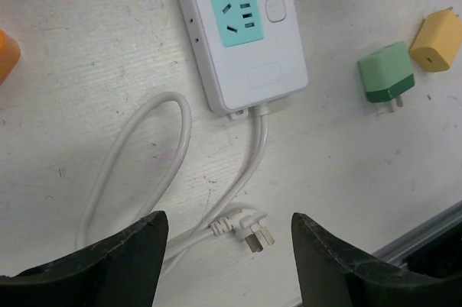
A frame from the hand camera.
end effector tip to the yellow plug at (437, 39) distance: 29 cm
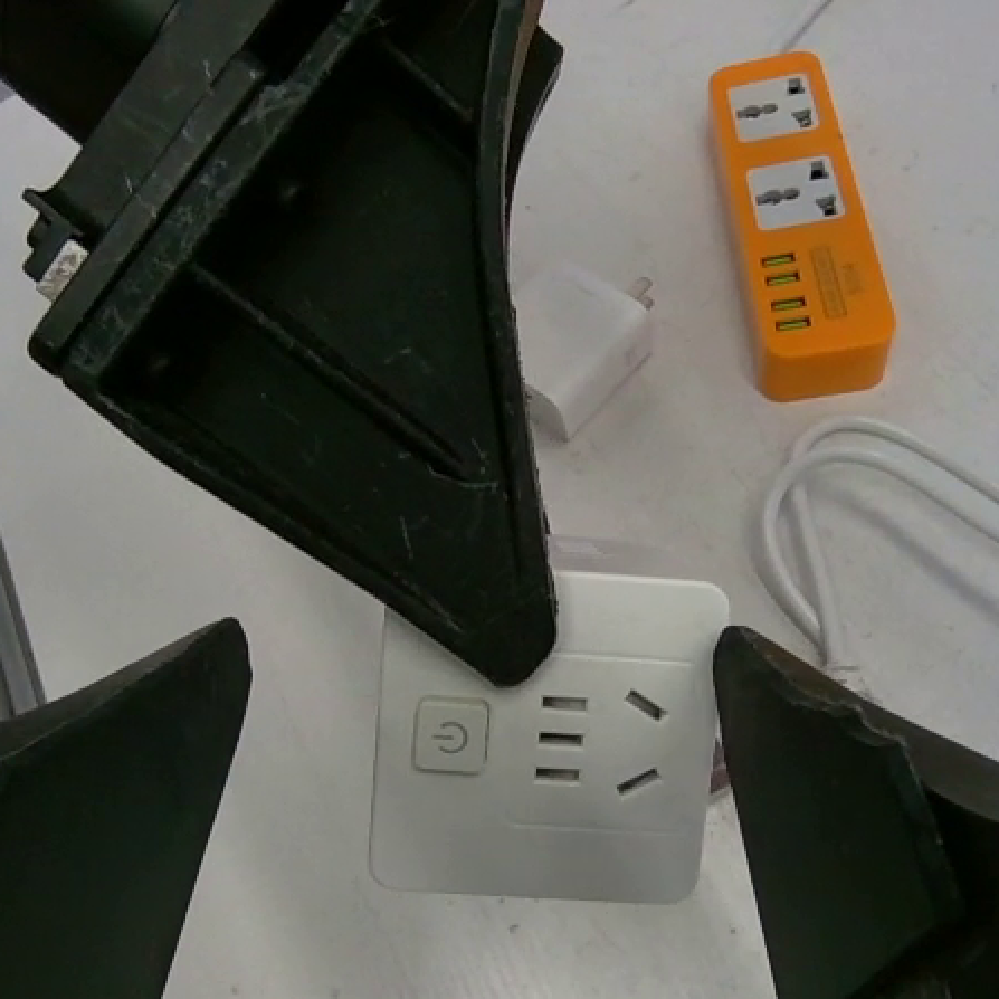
end effector tip to the white charger distance: 22 cm
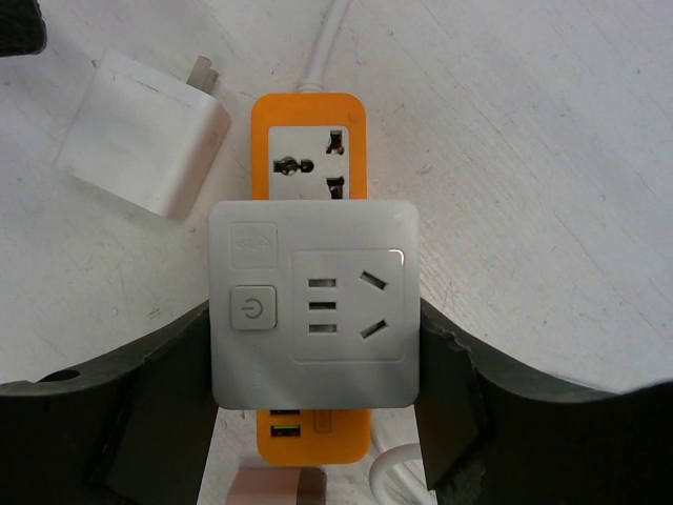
end effector tip to the white cube adapter at (315, 263) distance: 4 cm
